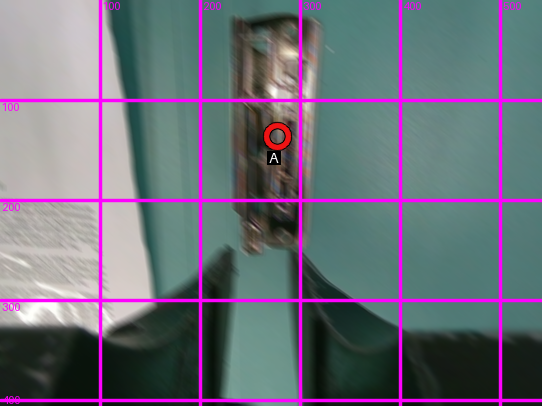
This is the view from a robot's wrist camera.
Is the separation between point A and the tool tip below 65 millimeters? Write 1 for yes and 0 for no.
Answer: 1
